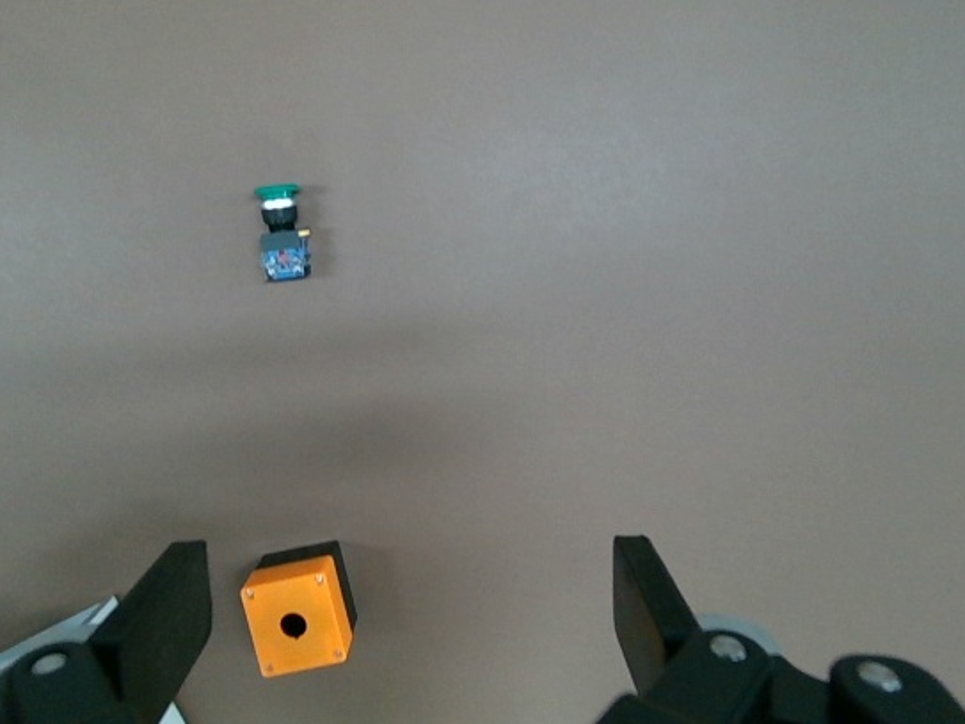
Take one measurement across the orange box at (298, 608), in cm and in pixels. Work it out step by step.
Physical span ~ 9.7 cm
Endpoints: (287, 550), (311, 667)
Span in the image = sqrt((311 - 287)**2 + (667 - 550)**2) = 119 px
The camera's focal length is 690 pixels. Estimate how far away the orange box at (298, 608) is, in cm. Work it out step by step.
Depth = focal length * physical span / span in the image = 690 * 9.7 / 119 = 56.2 cm
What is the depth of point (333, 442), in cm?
61.0
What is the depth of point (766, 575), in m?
0.618
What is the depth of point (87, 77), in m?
0.582
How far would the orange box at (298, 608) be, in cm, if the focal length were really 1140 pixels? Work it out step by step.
Depth = focal length * physical span / span in the image = 1140 * 9.7 / 119 = 92.9 cm
